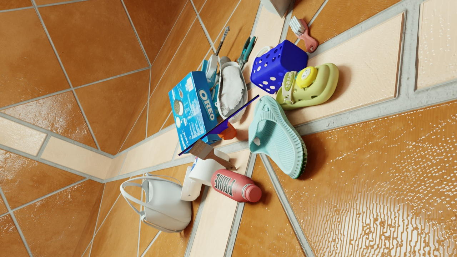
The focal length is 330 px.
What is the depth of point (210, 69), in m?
1.106
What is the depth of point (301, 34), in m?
0.832
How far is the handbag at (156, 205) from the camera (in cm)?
100.0
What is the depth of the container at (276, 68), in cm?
81.6
